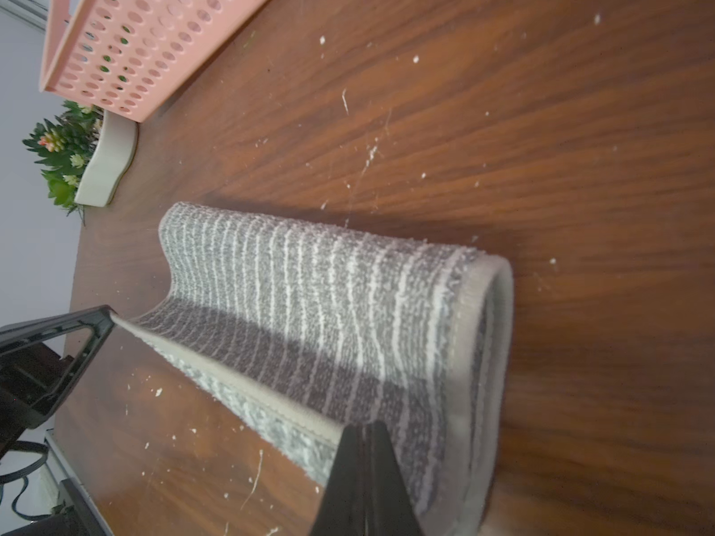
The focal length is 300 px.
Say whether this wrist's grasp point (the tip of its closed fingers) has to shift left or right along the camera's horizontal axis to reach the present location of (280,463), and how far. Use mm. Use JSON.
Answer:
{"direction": "left", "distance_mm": 43}

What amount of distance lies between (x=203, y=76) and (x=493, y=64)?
0.933 feet

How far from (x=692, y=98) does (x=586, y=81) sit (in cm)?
2.7

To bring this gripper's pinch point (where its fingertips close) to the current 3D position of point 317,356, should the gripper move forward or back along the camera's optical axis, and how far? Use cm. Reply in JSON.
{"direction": "forward", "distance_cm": 4.7}

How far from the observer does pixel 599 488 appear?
0.296 feet

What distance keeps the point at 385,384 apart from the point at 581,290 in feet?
0.245

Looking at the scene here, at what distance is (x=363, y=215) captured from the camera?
0.497ft

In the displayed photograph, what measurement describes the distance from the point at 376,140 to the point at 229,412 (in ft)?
0.622

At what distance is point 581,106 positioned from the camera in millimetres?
103

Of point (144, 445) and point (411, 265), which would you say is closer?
point (411, 265)

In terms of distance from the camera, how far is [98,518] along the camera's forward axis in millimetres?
352

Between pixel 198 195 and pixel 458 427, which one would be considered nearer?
pixel 458 427

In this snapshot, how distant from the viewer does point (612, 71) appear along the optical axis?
0.324 feet

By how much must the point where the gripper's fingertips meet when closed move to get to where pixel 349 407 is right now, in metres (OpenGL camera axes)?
(-0.002, -0.004, -0.032)

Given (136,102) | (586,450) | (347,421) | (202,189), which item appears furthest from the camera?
(136,102)

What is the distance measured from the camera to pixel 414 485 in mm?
99

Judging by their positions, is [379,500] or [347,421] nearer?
[379,500]

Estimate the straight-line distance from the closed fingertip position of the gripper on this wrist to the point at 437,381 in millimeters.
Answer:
34

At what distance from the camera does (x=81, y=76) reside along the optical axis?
0.276 m

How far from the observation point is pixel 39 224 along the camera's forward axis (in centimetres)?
57.1

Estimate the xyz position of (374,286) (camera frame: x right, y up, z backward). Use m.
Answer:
(0.007, -0.007, -0.118)

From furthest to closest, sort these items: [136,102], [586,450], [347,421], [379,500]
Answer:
[136,102]
[347,421]
[586,450]
[379,500]

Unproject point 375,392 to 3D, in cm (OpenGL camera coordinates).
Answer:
(0.7, -4.8, -12.3)

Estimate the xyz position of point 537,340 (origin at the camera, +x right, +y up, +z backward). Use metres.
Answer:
(0.061, -0.023, -0.103)

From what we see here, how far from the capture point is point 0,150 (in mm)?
544

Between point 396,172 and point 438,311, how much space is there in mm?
71

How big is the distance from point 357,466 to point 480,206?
9.5 centimetres
